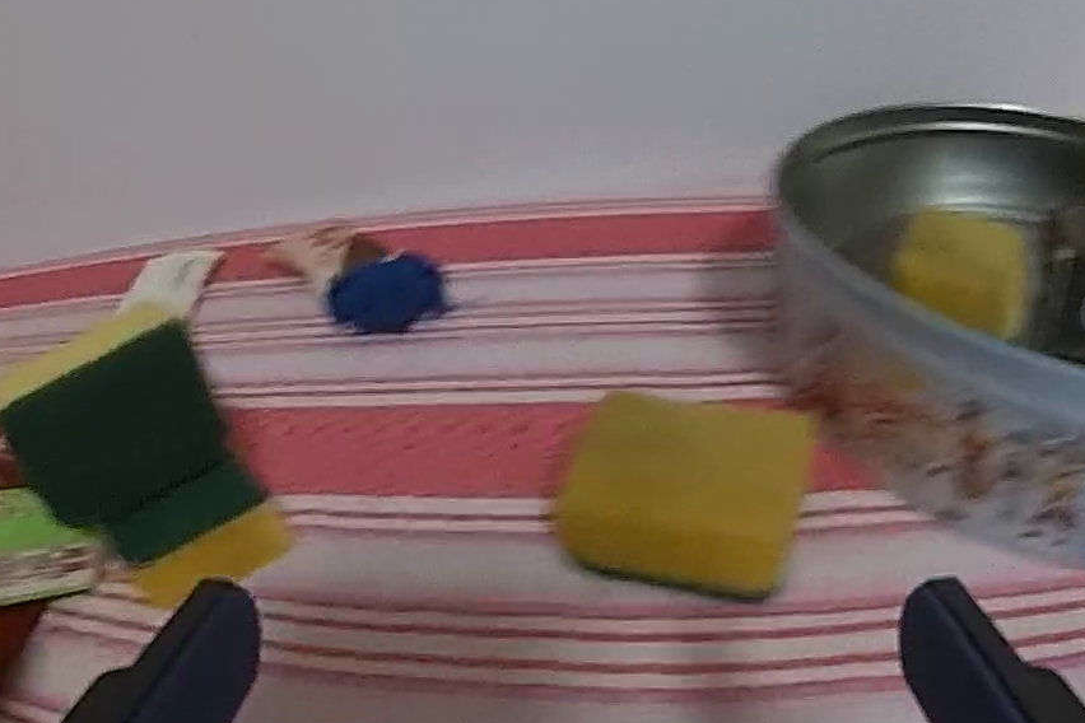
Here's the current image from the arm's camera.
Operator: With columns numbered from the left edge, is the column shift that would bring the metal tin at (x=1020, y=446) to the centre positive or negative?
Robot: Negative
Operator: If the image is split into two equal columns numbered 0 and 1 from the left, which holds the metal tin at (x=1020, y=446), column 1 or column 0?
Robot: Column 1
